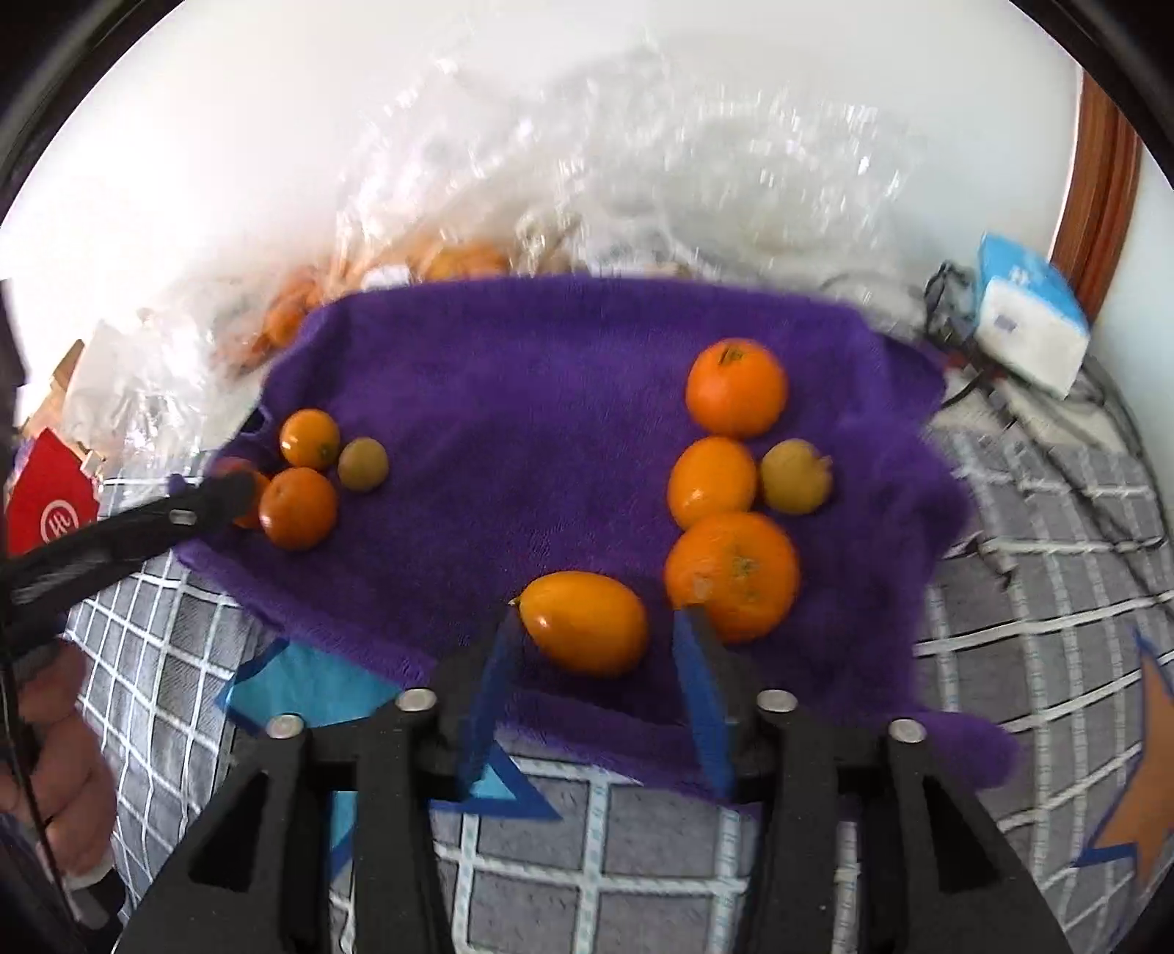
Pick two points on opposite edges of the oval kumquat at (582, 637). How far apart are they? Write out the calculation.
True size ≈ 3.1 cm
Edges: (582, 572), (582, 674)
Size in the image = 674 - 572 = 102 px
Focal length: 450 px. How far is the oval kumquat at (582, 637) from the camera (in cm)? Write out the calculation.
Depth = focal length × true size / size in the image = 450 × 3.1 / 102 = 13.7 cm
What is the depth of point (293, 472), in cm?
17.6
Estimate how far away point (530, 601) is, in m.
0.131
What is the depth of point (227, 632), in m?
0.168
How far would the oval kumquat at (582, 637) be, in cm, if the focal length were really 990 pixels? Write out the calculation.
Depth = focal length × true size / size in the image = 990 × 3.1 / 102 = 30.1 cm
